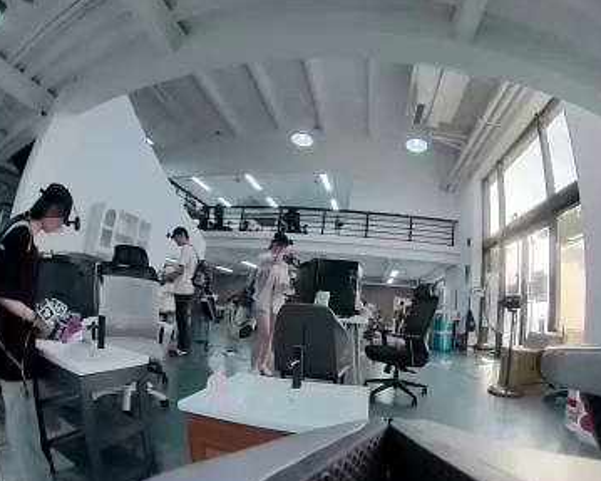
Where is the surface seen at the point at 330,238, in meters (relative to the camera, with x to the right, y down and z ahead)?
(0.803, -0.055, 6.990)

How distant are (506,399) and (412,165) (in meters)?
6.633

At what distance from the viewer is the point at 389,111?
618.2cm

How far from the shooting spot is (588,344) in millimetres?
1307

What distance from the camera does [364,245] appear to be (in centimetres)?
661.4

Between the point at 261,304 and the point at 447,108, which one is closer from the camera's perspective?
the point at 261,304

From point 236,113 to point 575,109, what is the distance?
8.199m

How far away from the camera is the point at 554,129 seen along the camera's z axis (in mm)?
2631

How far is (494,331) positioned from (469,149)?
4.110 m

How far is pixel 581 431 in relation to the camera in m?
0.680

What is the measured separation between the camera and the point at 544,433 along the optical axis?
2.921 ft

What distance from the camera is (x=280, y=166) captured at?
26.816ft

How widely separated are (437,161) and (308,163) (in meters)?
3.825

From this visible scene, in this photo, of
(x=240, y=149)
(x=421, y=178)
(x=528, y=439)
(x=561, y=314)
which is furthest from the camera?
(x=240, y=149)

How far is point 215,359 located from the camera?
3.260m

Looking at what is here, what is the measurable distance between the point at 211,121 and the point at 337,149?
13.357ft

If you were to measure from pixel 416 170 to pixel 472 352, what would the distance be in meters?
5.235

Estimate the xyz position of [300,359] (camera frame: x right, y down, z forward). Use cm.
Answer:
(-1.9, 48.4, 98.9)

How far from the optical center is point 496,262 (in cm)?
428.2

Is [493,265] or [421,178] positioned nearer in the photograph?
[493,265]

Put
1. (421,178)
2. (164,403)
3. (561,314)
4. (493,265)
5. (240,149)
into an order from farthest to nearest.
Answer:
(240,149), (421,178), (493,265), (561,314), (164,403)

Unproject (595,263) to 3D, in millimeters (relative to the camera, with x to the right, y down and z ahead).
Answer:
(2881, 72, 1443)

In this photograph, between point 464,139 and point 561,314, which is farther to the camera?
point 464,139
